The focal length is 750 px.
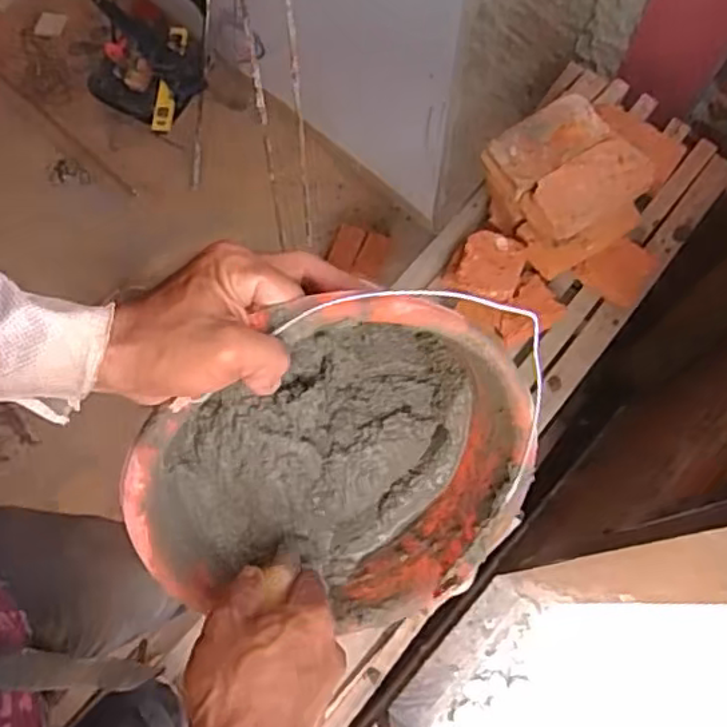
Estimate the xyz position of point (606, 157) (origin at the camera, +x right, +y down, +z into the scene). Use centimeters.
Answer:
(41.4, -35.2, 127.8)

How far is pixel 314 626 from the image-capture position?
0.41 meters

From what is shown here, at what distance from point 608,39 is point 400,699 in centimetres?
203.3

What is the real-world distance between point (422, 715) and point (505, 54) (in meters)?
2.07

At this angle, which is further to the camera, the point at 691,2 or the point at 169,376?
the point at 691,2

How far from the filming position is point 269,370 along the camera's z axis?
376 mm

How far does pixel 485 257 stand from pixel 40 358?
1.08 meters

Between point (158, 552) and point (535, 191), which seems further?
point (535, 191)

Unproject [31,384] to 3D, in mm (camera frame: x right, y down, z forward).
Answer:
(-164, 10, 370)

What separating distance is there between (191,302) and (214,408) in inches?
5.72

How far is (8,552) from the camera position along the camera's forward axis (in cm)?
52.9

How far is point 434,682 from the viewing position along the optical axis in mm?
2438

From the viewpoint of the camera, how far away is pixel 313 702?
394 millimetres

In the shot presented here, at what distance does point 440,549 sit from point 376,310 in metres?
0.19

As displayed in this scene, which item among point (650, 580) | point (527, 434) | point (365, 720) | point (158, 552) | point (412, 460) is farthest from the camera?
point (365, 720)

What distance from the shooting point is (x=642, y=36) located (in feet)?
5.58

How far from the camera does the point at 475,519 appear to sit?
481mm

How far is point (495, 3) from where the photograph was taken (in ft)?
6.72

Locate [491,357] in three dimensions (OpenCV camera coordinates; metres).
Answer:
(0.071, -0.003, 0.417)

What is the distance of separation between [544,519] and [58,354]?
1962 mm

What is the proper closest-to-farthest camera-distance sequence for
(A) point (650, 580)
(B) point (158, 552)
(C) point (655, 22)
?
(B) point (158, 552), (A) point (650, 580), (C) point (655, 22)

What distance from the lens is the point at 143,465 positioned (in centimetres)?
43.2

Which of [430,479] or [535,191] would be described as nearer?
[430,479]
